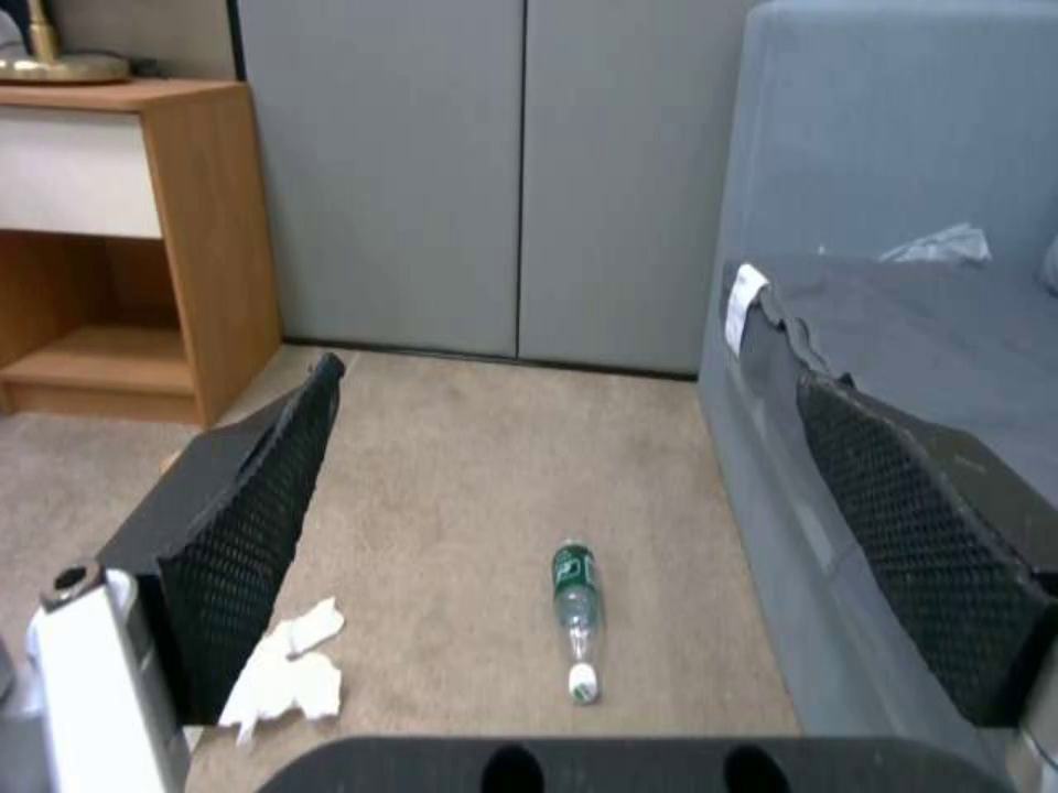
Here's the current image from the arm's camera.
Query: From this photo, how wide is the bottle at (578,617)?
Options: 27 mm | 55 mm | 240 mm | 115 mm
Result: 55 mm
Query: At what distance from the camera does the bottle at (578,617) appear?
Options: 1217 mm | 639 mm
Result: 639 mm
